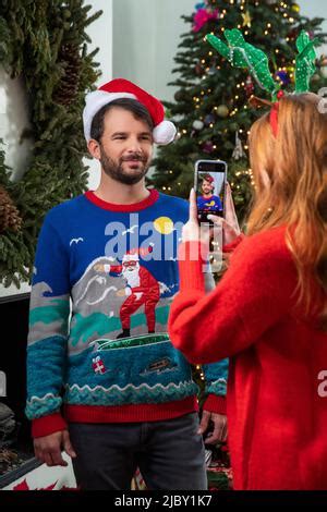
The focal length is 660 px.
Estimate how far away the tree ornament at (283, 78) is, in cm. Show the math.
Endpoints: (283, 70), (283, 86)
Physical size ≈ 8.3 cm
Apparent size = 86 - 70 = 16 px
Distance = focal length × physical size / apparent size = 660 × 8.3 / 16 = 342.4 cm
